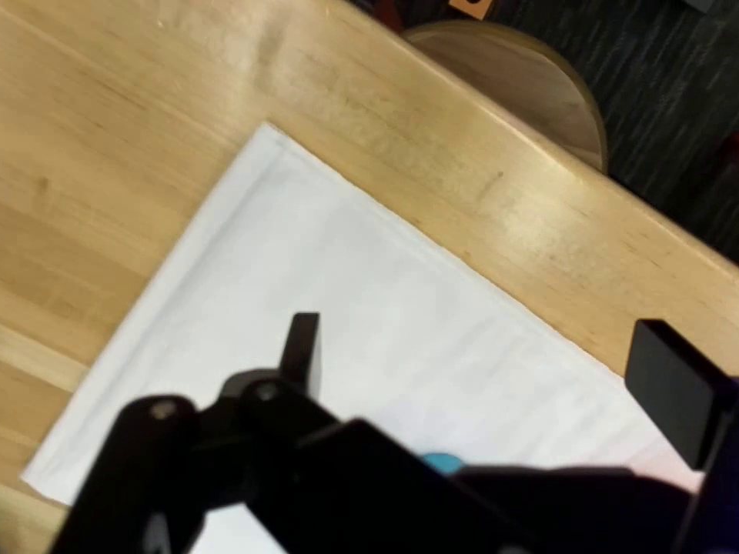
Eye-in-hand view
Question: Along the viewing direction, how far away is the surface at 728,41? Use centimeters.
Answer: Depth: 120.7 cm.

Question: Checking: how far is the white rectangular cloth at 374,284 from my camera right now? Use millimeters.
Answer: Roughly 322 mm from the viewpoint.

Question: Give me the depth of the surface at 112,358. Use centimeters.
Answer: Maybe 34.6 cm.

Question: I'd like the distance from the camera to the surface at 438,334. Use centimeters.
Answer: About 33.3 cm.

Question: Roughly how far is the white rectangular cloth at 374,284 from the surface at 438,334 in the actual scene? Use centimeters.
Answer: Estimated: 4.9 cm.

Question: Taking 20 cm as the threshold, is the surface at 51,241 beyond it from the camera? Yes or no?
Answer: Yes

